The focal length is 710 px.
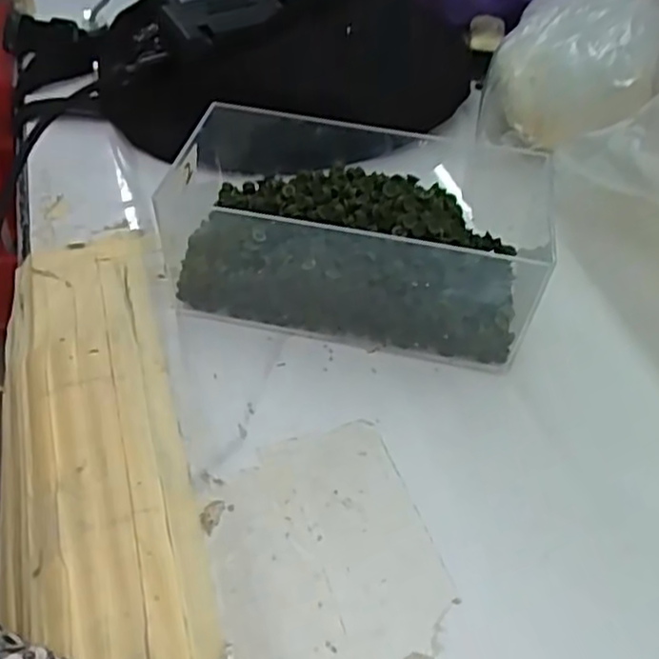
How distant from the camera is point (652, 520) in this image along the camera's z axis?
0.300m

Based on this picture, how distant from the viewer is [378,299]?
33.0 cm

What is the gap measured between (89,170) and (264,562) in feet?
0.972

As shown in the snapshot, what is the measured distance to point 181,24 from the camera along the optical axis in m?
0.429

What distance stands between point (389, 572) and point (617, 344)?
177mm

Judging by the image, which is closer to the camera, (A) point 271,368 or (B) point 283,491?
(B) point 283,491

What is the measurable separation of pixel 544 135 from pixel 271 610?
0.329 meters

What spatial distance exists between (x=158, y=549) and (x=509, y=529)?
0.141 metres

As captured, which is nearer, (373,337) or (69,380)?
(69,380)

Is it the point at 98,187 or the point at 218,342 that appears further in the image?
the point at 98,187

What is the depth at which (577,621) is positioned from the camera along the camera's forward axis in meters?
0.267

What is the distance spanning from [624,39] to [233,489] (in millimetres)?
339

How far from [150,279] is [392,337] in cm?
13.4

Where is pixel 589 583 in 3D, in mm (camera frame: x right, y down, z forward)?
(102, 100, 278)

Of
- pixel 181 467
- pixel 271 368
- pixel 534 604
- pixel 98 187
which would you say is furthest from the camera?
pixel 98 187

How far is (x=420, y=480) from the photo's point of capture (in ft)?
1.001

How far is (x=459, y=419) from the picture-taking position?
328mm

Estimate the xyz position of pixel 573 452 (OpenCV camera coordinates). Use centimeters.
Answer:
(11.1, 5.6, 32.0)

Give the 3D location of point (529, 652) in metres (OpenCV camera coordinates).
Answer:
(0.073, 0.118, 0.257)

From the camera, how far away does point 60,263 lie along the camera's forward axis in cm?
38.2

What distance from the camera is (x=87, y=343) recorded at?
1.106 feet

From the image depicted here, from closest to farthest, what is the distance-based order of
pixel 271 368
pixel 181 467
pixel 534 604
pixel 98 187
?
1. pixel 534 604
2. pixel 181 467
3. pixel 271 368
4. pixel 98 187

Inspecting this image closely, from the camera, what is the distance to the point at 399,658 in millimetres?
253
